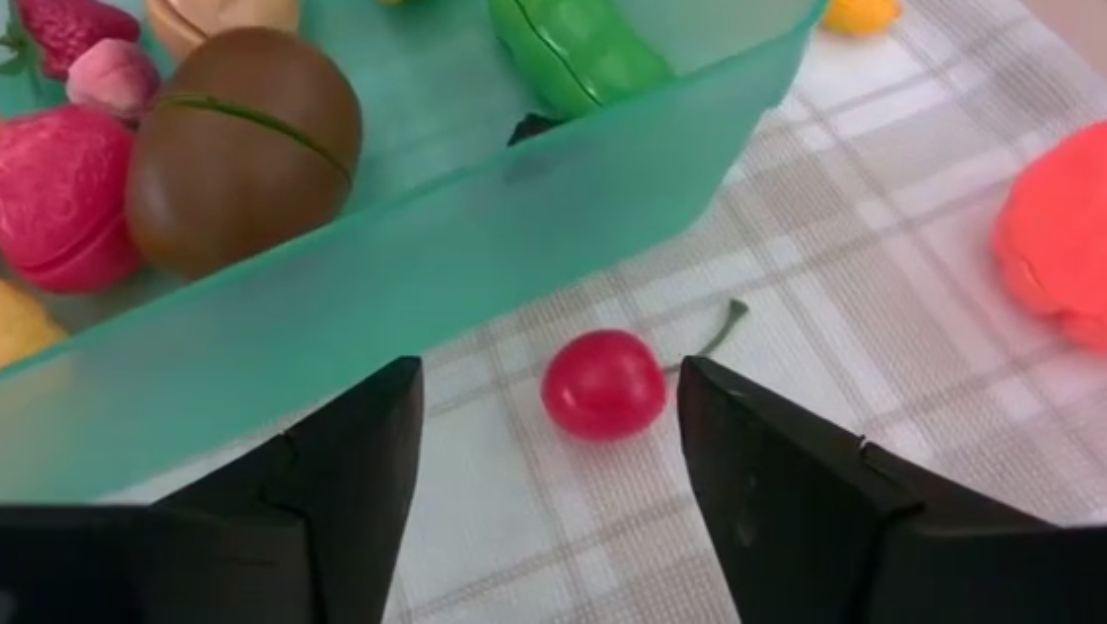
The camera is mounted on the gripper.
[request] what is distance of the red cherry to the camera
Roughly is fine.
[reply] 13 cm
